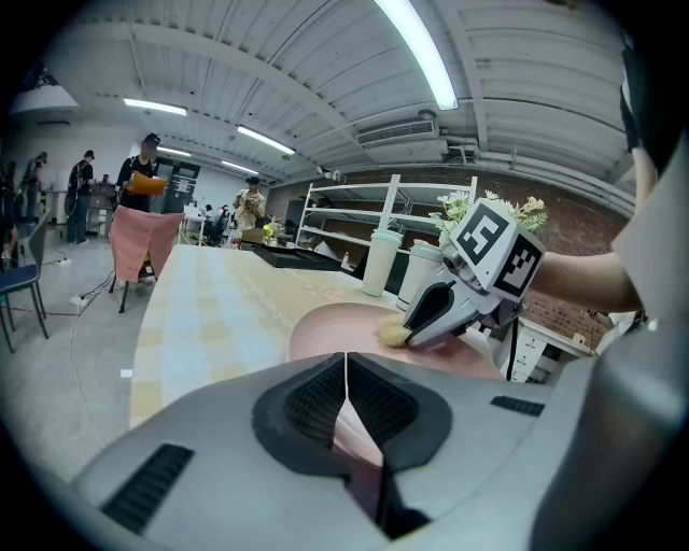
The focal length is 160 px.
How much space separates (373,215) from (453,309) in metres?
2.343

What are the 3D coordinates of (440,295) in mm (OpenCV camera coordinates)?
(137, 31, 211)

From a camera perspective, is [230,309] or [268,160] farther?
[268,160]

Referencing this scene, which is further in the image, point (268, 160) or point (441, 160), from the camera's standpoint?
point (268, 160)

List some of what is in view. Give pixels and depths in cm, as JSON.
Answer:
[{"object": "sponge", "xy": [393, 334], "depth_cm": 21.0}, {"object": "pink plate", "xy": [346, 322], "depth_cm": 24.2}]

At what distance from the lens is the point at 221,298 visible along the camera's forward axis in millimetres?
214

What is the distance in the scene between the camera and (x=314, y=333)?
186mm

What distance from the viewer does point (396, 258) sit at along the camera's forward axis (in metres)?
1.344

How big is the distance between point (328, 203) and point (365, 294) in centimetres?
330.8

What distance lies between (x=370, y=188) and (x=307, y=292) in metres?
2.478

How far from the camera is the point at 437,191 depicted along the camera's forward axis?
1.689 metres

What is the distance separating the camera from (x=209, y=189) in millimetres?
4296

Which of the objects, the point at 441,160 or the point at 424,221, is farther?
the point at 441,160

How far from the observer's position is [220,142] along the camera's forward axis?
10.161ft

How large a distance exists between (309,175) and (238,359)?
520.7 cm

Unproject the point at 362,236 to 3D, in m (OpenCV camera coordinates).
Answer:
(0.333, -0.721, 3.040)

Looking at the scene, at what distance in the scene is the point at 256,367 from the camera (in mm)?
127

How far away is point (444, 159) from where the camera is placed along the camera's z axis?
197.9 cm
